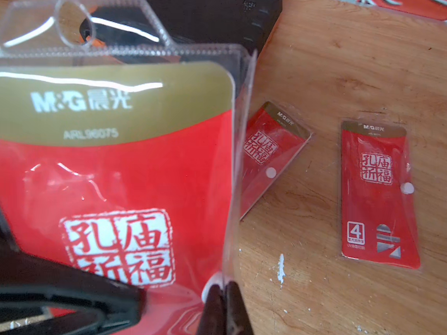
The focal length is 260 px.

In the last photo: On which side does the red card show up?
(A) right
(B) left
(A) right

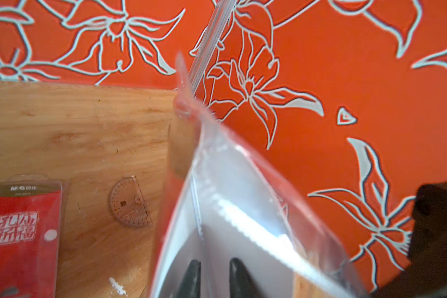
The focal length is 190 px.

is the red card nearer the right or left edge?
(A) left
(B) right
(A) left

